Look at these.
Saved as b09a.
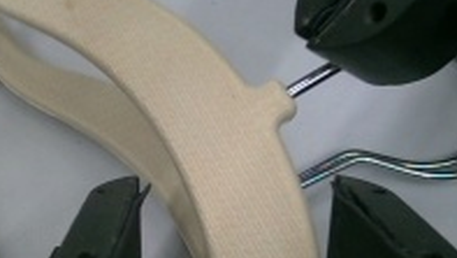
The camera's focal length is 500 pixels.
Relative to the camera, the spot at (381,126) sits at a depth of 146 millimetres.
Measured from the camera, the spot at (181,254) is 123 millimetres away.
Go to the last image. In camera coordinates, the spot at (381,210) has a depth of 85 millimetres.
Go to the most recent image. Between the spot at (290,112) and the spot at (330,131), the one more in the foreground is the spot at (290,112).
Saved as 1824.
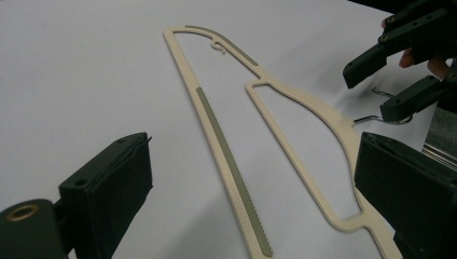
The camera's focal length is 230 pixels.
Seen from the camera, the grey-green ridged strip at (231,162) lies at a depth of 168 millimetres.
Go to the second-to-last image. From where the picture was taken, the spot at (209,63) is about 93 millimetres away.
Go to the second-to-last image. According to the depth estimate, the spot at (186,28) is 97 millimetres from the camera.
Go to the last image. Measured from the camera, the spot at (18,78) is 210 millimetres away.
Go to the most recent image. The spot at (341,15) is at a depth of 386 millimetres.
